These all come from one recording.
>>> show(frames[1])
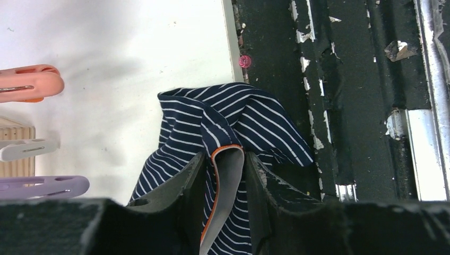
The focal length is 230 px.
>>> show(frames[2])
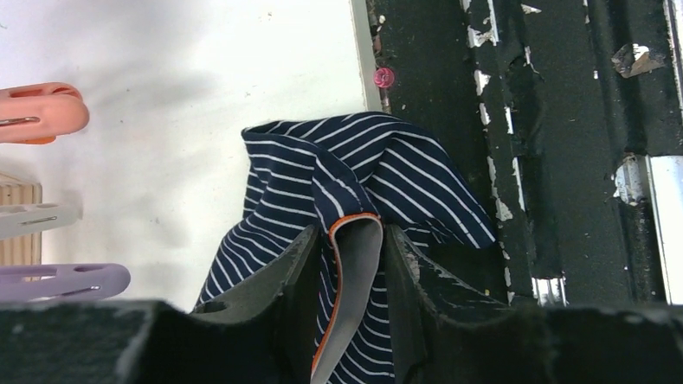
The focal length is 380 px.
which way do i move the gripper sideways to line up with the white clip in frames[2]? left
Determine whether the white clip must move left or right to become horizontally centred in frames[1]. right
